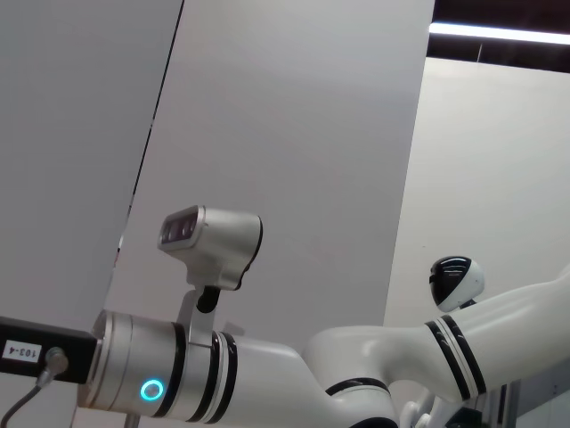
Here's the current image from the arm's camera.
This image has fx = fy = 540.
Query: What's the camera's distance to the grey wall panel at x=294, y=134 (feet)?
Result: 2.7ft
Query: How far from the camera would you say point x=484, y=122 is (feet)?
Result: 9.4ft
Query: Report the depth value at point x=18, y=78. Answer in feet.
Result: 1.8ft
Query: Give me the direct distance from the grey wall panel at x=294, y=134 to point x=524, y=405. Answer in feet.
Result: 4.8ft
